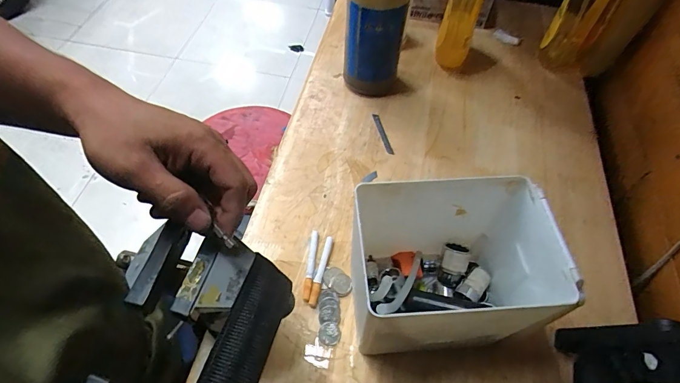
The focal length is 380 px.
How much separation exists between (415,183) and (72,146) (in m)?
0.502

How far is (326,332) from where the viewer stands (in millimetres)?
398

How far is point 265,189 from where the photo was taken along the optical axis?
1.617 feet

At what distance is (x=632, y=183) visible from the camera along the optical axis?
54.6 centimetres

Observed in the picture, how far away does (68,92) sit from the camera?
25.5 cm

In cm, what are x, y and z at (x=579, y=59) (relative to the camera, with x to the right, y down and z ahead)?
(39.4, -21.8, 62.4)

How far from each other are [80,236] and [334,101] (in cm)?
39.5

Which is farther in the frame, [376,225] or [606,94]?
[606,94]

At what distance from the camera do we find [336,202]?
48.6 centimetres

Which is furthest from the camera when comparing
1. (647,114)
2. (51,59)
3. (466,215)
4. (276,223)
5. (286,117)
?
(286,117)

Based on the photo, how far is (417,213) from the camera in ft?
1.179

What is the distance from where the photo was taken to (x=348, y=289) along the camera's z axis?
1.374 feet

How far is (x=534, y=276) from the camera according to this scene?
0.319 meters

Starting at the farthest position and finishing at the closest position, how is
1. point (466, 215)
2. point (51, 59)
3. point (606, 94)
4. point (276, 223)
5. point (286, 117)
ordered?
point (286, 117), point (606, 94), point (276, 223), point (466, 215), point (51, 59)

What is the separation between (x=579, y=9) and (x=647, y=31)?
10.1cm

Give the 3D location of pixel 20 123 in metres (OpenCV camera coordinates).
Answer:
(-0.254, -0.054, 0.300)

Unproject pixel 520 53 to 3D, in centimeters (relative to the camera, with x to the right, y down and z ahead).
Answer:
(31.0, -23.8, 65.0)

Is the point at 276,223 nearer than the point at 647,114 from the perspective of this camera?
Yes

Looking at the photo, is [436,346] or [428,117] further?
[428,117]

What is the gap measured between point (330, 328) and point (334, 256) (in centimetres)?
8.5

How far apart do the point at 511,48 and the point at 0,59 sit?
2.245 ft

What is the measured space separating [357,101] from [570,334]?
40.6 centimetres

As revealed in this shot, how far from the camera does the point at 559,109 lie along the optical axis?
0.589 metres
